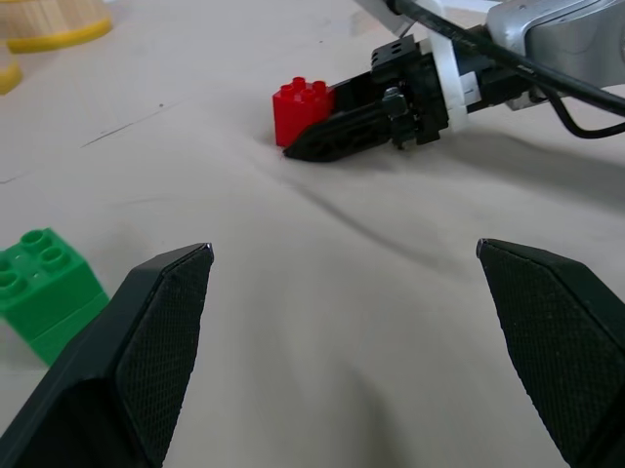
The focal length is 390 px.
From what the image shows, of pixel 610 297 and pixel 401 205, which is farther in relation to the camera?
pixel 401 205

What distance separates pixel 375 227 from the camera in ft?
0.691

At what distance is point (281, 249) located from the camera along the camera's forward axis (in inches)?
7.85

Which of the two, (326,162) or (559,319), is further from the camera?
(326,162)

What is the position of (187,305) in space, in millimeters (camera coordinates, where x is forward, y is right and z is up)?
(84, -27, -16)

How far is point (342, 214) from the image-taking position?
0.220m

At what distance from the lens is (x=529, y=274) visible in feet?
0.259

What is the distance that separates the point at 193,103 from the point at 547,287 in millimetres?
319

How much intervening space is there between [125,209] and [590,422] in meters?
0.231

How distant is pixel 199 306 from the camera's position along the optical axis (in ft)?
0.302

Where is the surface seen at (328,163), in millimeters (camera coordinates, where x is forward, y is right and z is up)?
(258, 11, 47)

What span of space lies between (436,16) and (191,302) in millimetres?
188

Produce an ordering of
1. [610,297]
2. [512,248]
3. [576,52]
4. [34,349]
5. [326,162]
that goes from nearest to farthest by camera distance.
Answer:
[610,297] < [512,248] < [34,349] < [576,52] < [326,162]

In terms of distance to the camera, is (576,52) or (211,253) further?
(576,52)

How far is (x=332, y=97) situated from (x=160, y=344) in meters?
0.213

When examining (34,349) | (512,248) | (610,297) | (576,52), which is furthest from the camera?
(576,52)

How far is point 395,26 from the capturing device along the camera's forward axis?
0.227m

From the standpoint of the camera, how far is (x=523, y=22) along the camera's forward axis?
0.197 m

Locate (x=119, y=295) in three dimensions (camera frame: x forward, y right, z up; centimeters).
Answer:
(6.9, -3.5, -1.1)

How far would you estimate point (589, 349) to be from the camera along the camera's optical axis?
0.062 meters

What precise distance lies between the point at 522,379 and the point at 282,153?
21.6 centimetres

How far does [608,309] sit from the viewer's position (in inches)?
2.48

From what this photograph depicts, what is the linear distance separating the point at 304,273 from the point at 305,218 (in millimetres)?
41
